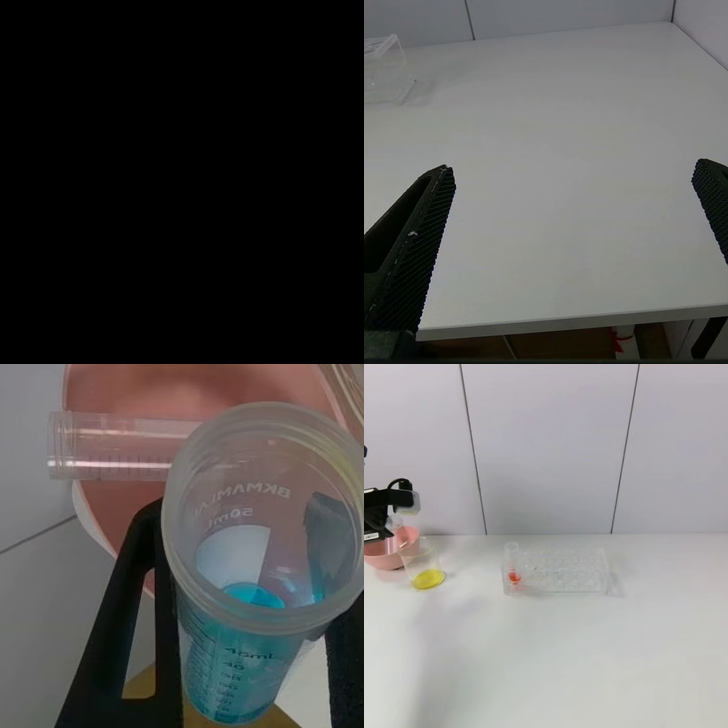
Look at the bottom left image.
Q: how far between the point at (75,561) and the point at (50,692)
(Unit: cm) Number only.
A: 21.1
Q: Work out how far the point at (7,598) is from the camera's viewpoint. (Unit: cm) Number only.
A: 46.4
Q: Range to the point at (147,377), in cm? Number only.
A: 28.0
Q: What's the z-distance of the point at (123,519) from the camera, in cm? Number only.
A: 29.2
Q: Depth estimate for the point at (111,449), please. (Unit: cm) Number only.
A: 25.6
